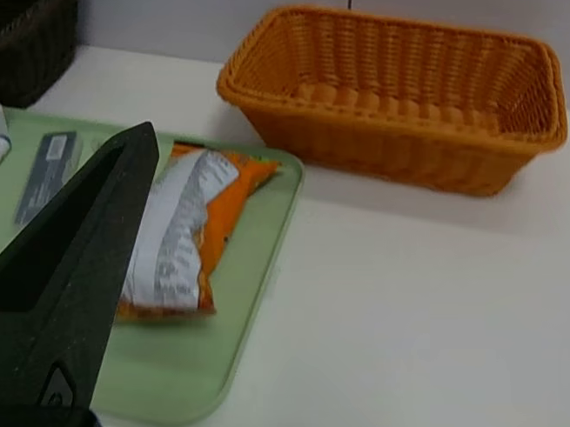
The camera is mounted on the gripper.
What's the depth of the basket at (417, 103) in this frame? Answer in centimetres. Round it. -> approx. 61 centimetres
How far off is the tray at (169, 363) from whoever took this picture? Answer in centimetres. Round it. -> approx. 37 centimetres
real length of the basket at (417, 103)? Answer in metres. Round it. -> approx. 0.29 metres
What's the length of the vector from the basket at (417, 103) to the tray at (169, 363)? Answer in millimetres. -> approx. 374 millimetres
